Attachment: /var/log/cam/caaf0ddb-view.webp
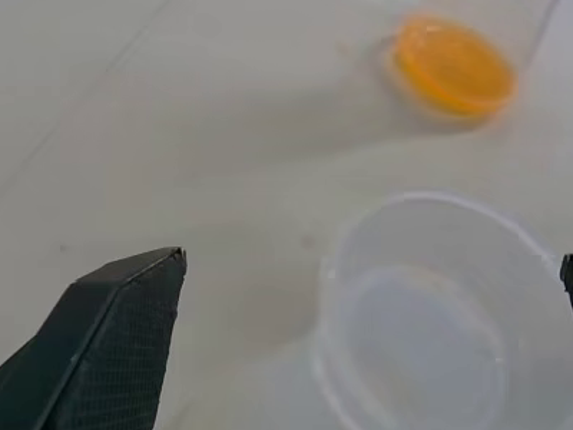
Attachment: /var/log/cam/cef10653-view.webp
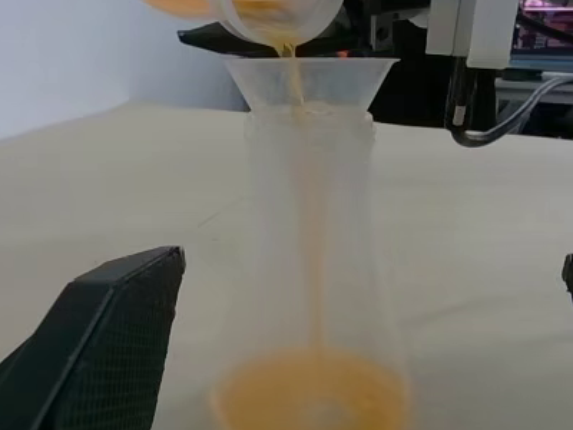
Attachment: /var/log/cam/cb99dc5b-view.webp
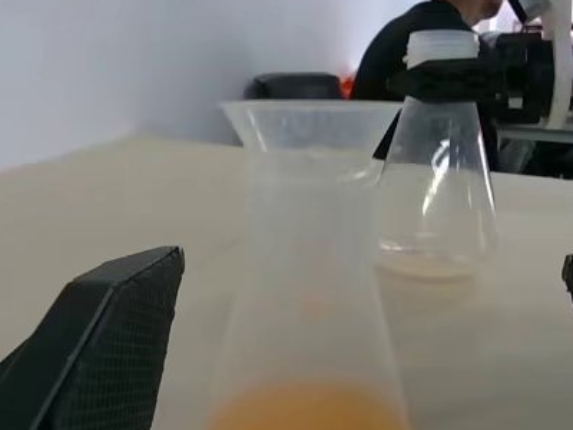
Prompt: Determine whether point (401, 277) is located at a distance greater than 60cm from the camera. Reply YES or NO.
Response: NO

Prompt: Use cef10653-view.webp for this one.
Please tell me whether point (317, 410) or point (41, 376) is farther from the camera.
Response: point (317, 410)

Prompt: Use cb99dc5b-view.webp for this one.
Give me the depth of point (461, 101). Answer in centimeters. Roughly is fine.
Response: 35

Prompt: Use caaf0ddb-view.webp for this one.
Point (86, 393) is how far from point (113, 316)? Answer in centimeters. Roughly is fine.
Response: 1

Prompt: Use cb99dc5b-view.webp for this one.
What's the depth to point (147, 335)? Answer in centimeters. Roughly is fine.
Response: 8

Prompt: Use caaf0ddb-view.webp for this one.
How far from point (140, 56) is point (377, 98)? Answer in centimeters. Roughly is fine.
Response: 15

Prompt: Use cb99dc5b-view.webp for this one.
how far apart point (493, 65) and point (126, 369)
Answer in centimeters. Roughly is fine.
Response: 31

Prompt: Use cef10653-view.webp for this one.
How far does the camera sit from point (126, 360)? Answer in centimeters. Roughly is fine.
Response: 8

